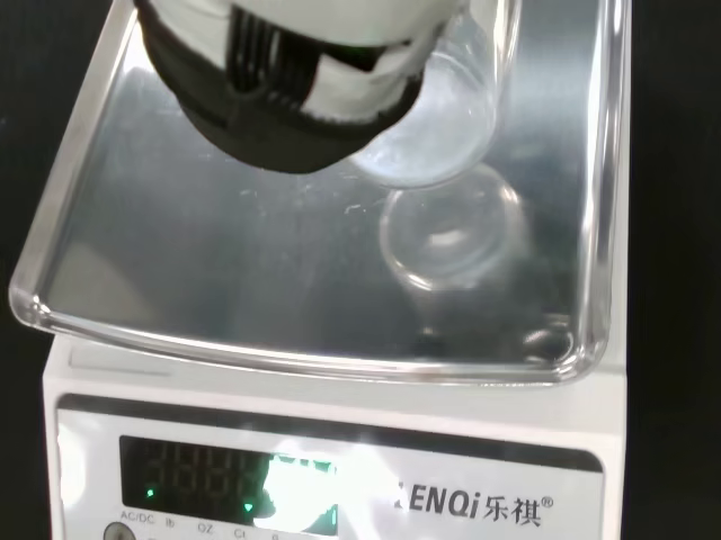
Operator: what's the real distance the spot at x=24, y=453 to the spot at x=638, y=424
A: 15 cm B: 10 cm C: 22 cm D: 33 cm
Robot: C
Operator: what's the real distance the spot at x=533, y=189 to the spot at x=694, y=393
A: 18 cm B: 6 cm C: 10 cm
Robot: C
Operator: what's the real distance the spot at x=515, y=452 to the spot at x=269, y=352
A: 8 cm B: 5 cm
Robot: A
Operator: Give the depth of the spot at x=210, y=393 relative to the camera.
A: 23 cm B: 44 cm
Robot: A
Operator: Is the spot at x=694, y=393 or is the spot at x=515, y=452 the farther one from the camera?
A: the spot at x=515, y=452 B: the spot at x=694, y=393
Robot: B
